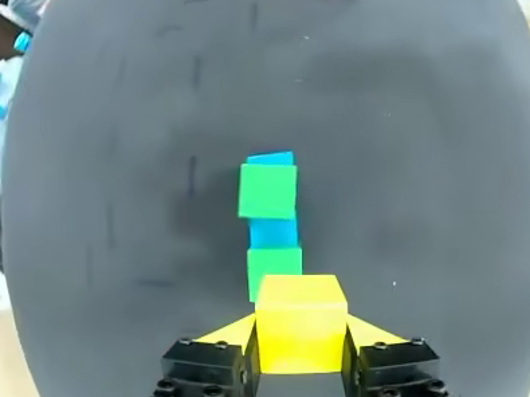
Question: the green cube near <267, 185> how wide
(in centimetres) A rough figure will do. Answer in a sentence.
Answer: Width-wise, the green cube near <267, 185> comes in at 3cm.

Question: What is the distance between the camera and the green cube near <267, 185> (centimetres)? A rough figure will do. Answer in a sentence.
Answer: Looking through the camera, the green cube near <267, 185> is about 15cm away.

